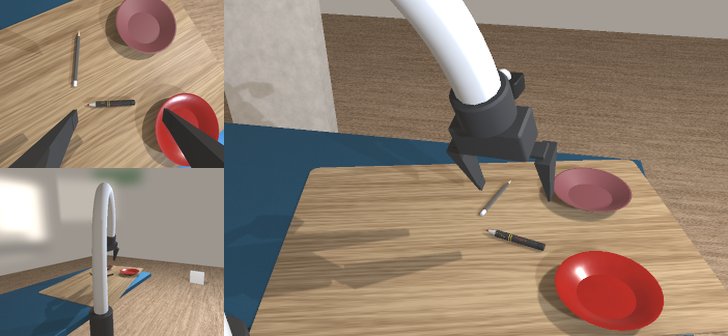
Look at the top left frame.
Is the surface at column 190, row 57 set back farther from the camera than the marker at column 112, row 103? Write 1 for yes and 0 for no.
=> 1
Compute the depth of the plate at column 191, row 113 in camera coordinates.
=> Roughly 25.9 cm
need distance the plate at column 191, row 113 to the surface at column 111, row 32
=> Roughly 26.0 cm
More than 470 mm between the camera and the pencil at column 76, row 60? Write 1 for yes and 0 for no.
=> 0
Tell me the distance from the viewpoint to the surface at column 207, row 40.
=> Roughly 136.0 cm
